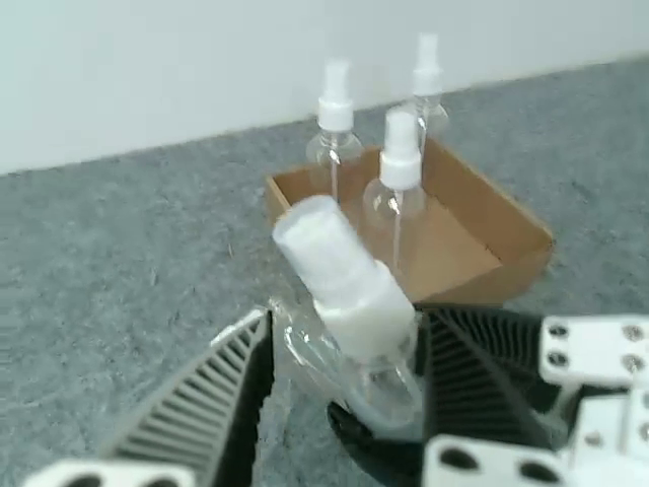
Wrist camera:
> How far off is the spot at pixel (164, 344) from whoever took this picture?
About 31cm.
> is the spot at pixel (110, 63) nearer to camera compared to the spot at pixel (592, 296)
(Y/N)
N.
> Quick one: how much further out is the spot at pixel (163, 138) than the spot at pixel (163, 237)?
About 9cm.
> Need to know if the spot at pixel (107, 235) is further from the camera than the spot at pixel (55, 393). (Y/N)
Y.
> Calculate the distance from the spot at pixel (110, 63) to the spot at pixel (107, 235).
About 15cm.
